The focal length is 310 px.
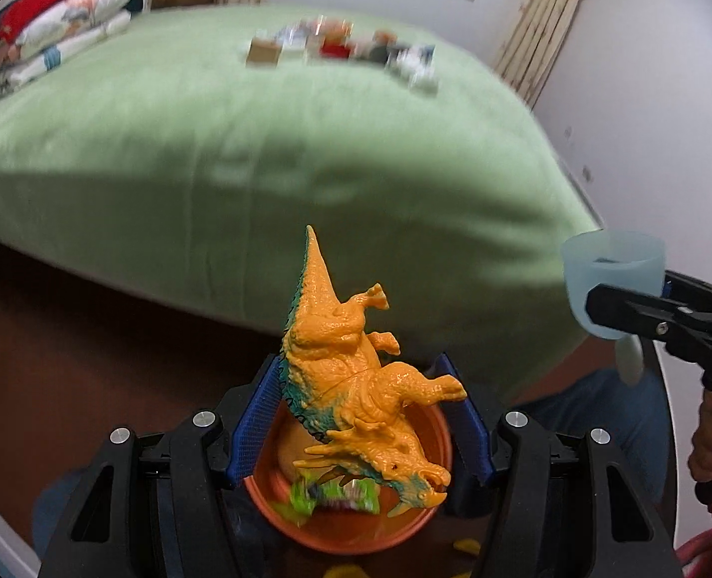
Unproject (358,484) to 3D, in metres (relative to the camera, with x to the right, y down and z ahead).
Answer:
(0.002, 0.289, 0.387)

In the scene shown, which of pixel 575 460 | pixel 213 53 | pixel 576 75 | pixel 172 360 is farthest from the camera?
pixel 576 75

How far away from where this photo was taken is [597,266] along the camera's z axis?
0.341 feet

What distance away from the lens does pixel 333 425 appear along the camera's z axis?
0.093 metres

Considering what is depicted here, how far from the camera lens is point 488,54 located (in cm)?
172.0

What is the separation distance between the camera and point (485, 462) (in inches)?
2.56

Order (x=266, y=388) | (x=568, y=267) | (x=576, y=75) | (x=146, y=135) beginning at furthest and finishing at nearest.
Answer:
(x=576, y=75)
(x=146, y=135)
(x=568, y=267)
(x=266, y=388)

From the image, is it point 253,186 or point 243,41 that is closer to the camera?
point 253,186

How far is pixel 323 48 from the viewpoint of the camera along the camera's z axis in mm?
326

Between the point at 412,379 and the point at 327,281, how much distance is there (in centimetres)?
5.2

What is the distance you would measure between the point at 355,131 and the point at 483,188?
0.116 meters

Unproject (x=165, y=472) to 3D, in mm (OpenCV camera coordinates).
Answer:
(-51, 49, 58)

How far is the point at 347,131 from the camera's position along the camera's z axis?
0.225 metres

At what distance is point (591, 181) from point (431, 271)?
1.798 metres

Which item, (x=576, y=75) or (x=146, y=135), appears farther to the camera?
(x=576, y=75)

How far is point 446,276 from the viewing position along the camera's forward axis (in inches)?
11.28

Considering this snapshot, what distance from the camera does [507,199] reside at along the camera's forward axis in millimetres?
239

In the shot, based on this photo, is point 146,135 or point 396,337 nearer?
point 146,135

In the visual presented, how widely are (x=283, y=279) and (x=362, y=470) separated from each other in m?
0.252

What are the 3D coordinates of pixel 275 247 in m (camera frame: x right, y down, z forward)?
(-0.076, -0.039, 0.284)

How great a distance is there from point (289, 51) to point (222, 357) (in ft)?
1.902

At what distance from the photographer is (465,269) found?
27.7 cm

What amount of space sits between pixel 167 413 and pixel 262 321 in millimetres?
349
